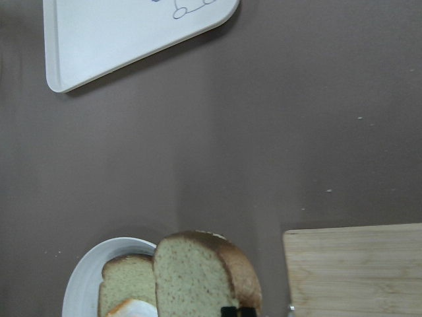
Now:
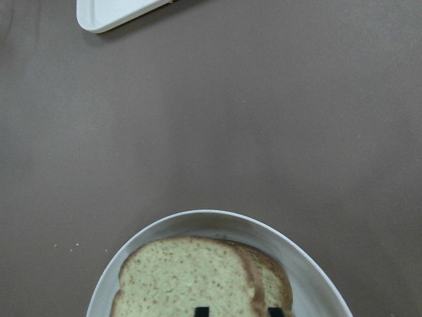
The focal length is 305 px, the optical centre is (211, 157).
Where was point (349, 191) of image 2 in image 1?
[216, 224]
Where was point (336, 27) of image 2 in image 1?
[215, 106]
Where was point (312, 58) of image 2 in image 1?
[199, 128]
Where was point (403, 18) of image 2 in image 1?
[254, 104]
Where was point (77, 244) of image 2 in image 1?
[59, 251]
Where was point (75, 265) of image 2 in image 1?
[58, 265]
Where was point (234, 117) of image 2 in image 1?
[152, 167]
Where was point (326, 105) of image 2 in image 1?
[206, 164]
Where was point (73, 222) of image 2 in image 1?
[55, 235]
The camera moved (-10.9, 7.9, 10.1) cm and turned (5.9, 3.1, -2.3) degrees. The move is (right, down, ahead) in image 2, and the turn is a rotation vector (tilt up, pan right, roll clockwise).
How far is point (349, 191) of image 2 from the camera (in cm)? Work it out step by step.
Match in image 1: (216, 224)
Lens distortion: small
With the camera's turn undone = (216, 224) rotated by (-5.9, -3.1, 2.3) degrees = (196, 258)
Parallax in x = 196 - 349 = -153 px
Pixels from centre = 196 - 211 = -15 px
Depth = (focal length · move right - pixels from centre · move ahead) / parallax = (305 · (-10.9) - (-15) · 10.1) / (-153) = (-3324.5 - (-151.5)) / (-153) = -3173 / (-153) = 20.7 cm
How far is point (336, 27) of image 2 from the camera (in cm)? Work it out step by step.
Match in image 1: (215, 106)
Lens distortion: small
With the camera's turn undone = (215, 106) rotated by (-5.9, -3.1, 2.3) degrees = (200, 138)
Parallax in x = 200 - 336 = -136 px
Pixels from centre = 200 - 211 = -11 px
Depth = (focal length · move right - pixels from centre · move ahead) / parallax = (305 · (-10.9) - (-11) · 10.1) / (-136) = (-3324.5 - (-111.1)) / (-136) = -3213.4 / (-136) = 23.6 cm
